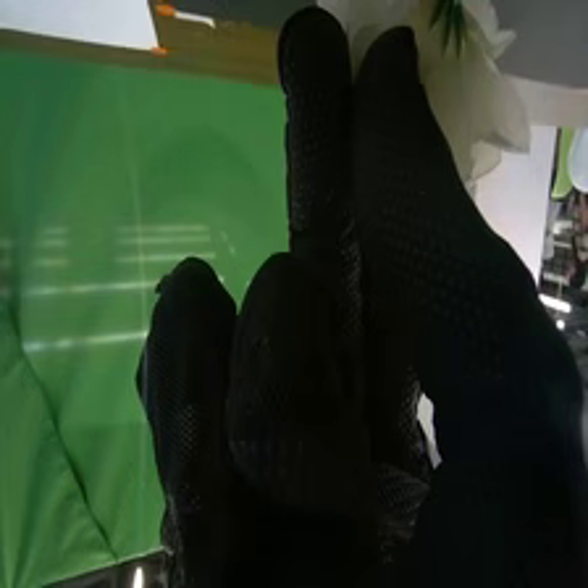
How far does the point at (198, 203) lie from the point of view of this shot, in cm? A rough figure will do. 109 cm.
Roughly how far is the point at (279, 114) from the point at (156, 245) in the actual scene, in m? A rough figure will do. 0.55 m.
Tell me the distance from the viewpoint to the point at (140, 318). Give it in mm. 1043 mm.
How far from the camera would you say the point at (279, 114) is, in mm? 1205 mm.
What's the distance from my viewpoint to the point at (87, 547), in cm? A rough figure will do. 107 cm.
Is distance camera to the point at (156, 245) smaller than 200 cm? Yes.
